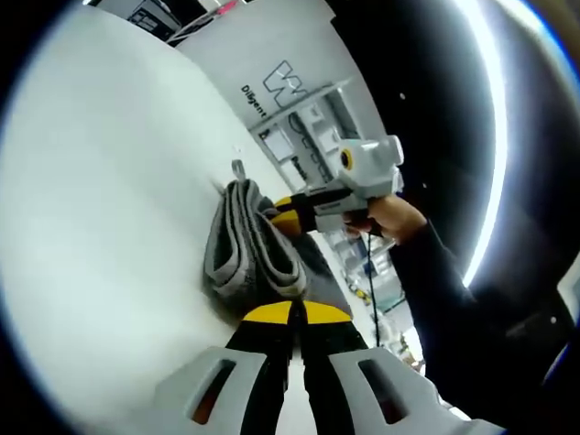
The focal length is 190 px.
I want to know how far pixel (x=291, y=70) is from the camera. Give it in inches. I'd estimate 84.1 inches.
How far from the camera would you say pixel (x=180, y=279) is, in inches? Roughly 4.5 inches.
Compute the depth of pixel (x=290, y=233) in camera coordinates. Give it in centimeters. It's roughly 26.2 centimeters from the lens.
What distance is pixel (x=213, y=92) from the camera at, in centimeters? I'd say 73.9 centimeters.
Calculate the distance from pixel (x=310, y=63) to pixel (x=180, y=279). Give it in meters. It's about 2.994 meters.
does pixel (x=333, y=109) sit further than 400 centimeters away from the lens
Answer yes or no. no
